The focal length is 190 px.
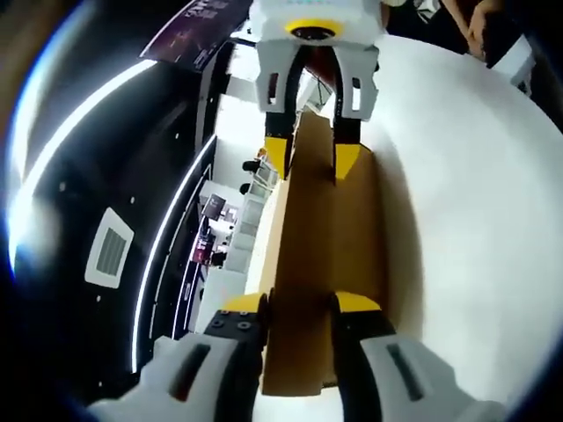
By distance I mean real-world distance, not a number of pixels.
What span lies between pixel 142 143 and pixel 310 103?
2937 millimetres

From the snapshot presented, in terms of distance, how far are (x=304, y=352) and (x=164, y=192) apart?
4653 mm

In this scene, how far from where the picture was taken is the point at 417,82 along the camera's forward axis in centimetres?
16.5

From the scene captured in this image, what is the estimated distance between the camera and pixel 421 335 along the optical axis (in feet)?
0.30

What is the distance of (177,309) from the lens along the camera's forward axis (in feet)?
14.26

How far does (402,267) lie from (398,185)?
0.09m

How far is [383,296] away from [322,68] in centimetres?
21.0

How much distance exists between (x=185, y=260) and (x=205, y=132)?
4224 millimetres

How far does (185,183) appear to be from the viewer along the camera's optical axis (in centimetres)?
426.2

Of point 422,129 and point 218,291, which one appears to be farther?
point 218,291

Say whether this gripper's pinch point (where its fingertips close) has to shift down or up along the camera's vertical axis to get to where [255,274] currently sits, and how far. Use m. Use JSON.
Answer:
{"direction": "down", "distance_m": 0.206}

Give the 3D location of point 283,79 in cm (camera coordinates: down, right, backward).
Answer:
(-10.4, -0.7, -11.4)

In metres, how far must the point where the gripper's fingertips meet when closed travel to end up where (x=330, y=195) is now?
0.09

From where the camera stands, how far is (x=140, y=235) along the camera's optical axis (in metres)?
2.84

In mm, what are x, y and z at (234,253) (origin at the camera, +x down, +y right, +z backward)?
(283, -429, -1276)

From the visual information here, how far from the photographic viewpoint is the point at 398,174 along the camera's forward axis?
0.593 ft

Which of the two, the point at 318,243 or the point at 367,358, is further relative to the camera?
the point at 318,243

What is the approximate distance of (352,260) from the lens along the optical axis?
151 mm

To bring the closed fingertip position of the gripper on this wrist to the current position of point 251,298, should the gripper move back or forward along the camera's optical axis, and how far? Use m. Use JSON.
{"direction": "back", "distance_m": 0.020}

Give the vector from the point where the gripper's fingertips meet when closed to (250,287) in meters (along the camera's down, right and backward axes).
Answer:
(0.286, -0.196, -0.662)

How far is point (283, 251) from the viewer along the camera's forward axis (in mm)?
134

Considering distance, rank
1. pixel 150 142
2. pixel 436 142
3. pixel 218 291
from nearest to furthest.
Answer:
1. pixel 436 142
2. pixel 218 291
3. pixel 150 142

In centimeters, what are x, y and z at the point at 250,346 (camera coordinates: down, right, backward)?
(5.6, -1.8, -6.2)

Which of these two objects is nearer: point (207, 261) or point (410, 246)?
point (410, 246)

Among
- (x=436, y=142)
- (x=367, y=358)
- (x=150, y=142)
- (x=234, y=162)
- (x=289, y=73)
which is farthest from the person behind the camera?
(x=234, y=162)

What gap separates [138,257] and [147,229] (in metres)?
0.64

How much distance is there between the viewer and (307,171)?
16.9 centimetres
